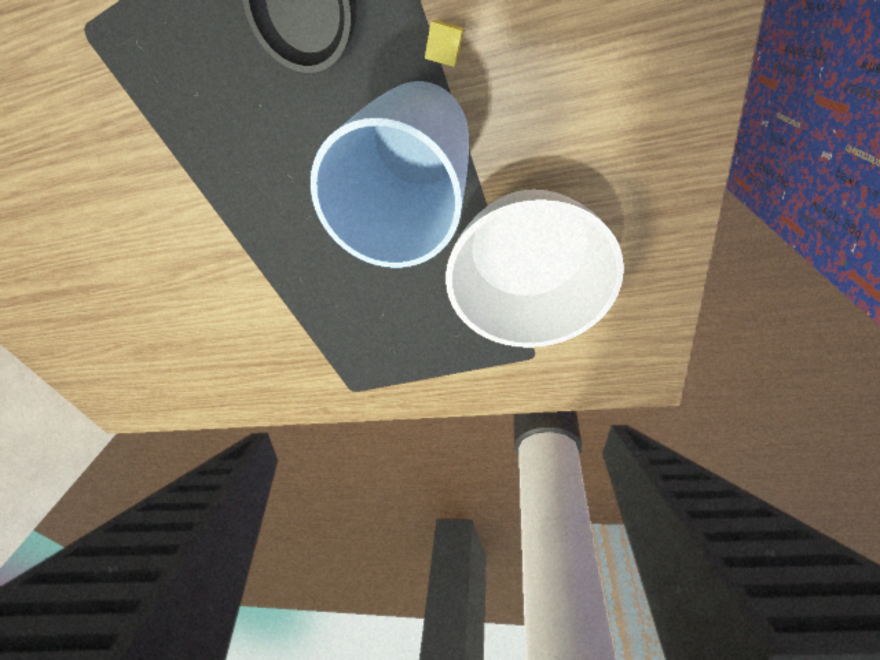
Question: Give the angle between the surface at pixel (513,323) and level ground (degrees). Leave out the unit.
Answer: 77

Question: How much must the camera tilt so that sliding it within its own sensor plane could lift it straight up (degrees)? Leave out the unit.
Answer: 49

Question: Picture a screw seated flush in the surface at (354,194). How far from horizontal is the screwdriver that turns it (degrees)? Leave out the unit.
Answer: 1

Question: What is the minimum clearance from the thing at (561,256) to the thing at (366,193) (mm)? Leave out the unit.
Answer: 23

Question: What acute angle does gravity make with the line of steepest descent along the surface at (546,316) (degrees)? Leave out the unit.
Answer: 15

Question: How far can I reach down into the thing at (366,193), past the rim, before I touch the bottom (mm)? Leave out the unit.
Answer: 123

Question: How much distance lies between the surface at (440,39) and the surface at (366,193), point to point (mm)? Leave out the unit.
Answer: 111

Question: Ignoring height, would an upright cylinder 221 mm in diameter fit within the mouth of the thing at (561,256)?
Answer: no

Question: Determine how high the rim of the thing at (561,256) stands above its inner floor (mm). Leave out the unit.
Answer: 56

